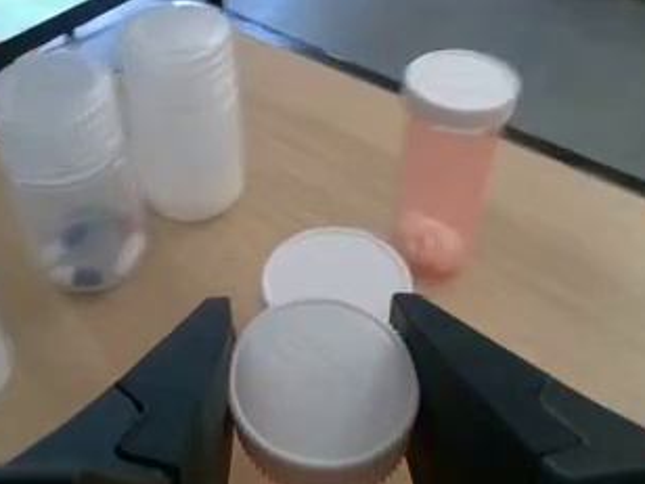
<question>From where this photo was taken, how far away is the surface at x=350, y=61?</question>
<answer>Roughly 81.8 in.</answer>
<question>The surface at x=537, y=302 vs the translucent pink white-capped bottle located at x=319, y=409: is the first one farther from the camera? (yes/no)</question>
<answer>Yes.</answer>
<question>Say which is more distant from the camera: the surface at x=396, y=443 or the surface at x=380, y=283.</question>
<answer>The surface at x=380, y=283.</answer>
